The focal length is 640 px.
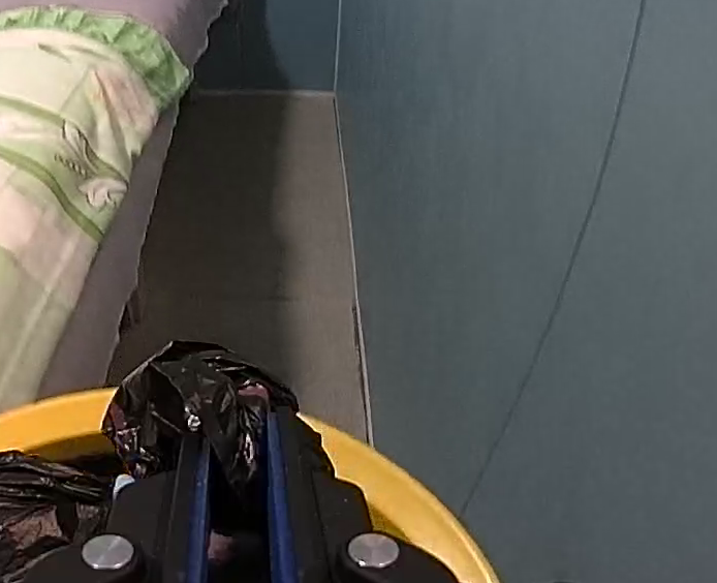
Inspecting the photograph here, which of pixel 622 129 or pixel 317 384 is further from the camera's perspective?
pixel 317 384

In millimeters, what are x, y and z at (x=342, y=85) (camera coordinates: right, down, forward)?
(-31, -535, 1602)

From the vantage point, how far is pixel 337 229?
50.55 inches

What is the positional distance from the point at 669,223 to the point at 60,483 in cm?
21.7

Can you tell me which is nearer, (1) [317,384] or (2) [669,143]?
(2) [669,143]

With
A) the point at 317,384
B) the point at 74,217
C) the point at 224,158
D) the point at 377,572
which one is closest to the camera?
the point at 377,572

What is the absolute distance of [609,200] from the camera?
26.9 centimetres

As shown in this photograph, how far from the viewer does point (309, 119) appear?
5.416ft

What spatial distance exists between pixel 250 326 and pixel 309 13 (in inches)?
38.84

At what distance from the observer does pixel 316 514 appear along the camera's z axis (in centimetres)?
9.2

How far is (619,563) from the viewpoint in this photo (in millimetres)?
238

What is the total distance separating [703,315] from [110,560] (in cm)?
19.9

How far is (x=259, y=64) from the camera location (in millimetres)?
1700

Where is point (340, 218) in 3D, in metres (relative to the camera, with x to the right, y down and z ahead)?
(-0.036, -0.150, 1.313)

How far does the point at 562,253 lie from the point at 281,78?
156.0 cm

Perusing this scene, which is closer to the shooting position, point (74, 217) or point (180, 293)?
point (74, 217)

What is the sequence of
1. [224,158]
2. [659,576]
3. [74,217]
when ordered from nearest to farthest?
[659,576]
[74,217]
[224,158]

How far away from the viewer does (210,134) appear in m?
1.543

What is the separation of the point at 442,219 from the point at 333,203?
80.4 cm

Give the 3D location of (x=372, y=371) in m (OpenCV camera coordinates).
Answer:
(0.023, 0.121, 0.963)

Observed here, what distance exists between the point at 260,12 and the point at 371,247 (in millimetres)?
928

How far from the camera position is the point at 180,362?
0.414 feet

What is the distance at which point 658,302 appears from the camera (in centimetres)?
22.9
